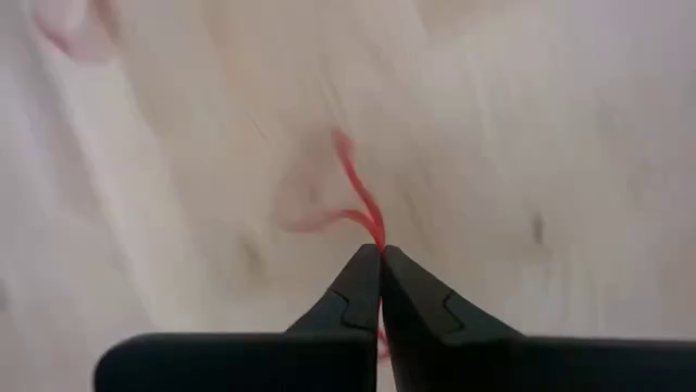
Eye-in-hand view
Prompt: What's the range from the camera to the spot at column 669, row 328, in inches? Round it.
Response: 5 in

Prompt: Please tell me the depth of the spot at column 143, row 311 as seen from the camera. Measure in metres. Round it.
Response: 0.19 m

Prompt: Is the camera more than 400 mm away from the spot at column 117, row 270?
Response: No

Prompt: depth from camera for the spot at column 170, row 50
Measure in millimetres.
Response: 173 mm

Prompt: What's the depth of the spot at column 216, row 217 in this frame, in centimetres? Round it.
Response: 18 cm

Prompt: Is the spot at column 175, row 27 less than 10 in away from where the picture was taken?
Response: Yes

